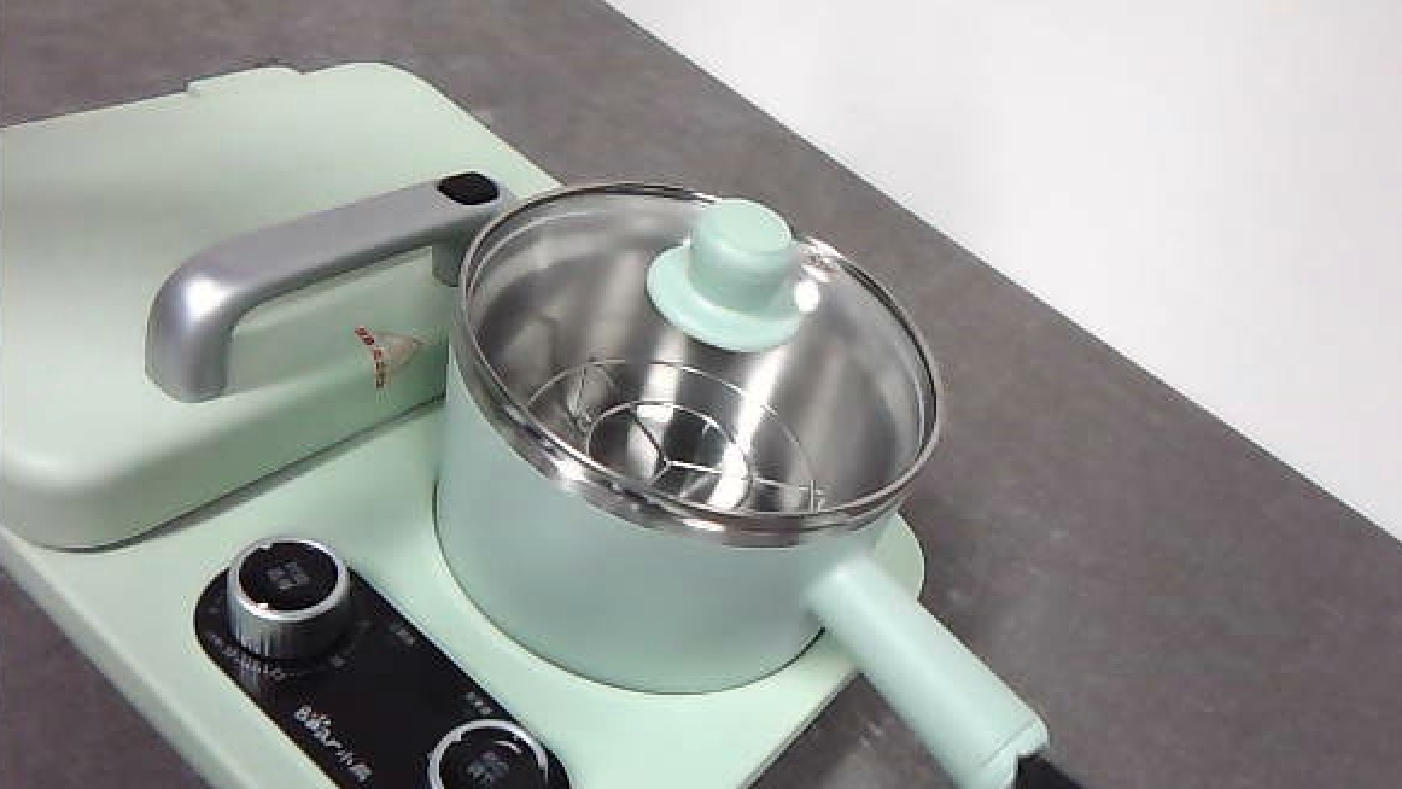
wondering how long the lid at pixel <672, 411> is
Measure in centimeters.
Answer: 15.2
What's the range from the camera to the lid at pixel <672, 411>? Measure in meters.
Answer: 0.403
